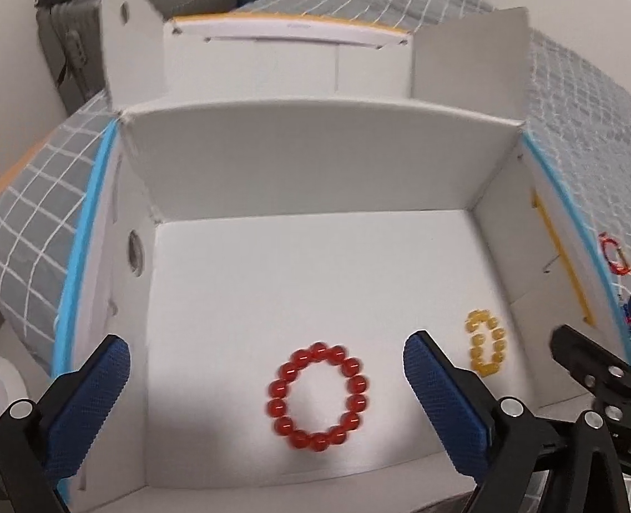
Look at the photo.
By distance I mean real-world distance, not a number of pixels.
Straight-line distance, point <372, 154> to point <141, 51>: 22.7 centimeters.
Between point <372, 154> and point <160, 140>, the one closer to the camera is point <160, 140>.
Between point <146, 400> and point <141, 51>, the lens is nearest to point <146, 400>.
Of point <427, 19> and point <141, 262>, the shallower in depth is point <141, 262>.
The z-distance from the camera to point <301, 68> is 39.7 centimeters.
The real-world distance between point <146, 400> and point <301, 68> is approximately 41.1 centimeters.
